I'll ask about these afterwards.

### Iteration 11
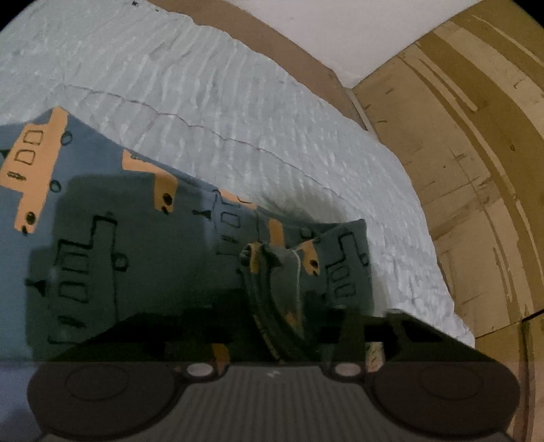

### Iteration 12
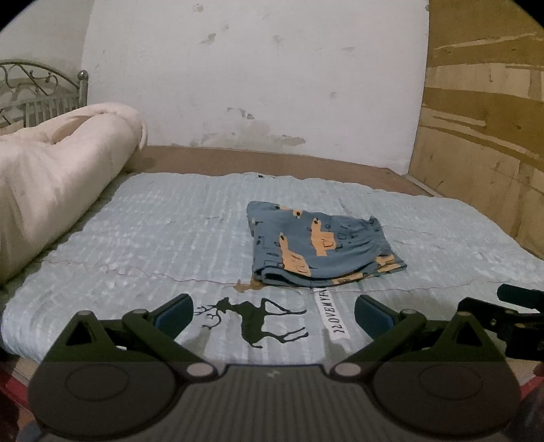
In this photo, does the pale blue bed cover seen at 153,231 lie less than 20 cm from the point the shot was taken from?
no
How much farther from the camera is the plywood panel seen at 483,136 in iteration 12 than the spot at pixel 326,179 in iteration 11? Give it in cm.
48
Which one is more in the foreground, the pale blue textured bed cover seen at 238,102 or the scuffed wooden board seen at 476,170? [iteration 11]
pale blue textured bed cover
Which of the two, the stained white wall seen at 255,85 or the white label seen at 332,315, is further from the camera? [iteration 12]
stained white wall
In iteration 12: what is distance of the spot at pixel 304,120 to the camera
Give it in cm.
140
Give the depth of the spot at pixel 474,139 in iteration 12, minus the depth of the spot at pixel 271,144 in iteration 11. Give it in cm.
60
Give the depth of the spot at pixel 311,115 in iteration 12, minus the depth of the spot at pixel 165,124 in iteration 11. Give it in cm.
119
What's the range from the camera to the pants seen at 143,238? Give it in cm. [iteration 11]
13
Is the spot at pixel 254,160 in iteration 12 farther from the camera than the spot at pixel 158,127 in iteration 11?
yes
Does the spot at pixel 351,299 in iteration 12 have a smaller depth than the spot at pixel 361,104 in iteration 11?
yes
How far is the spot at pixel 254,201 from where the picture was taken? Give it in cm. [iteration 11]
22
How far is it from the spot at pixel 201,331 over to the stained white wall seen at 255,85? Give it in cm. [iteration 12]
145
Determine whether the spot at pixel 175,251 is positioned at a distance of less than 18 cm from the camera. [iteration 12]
no
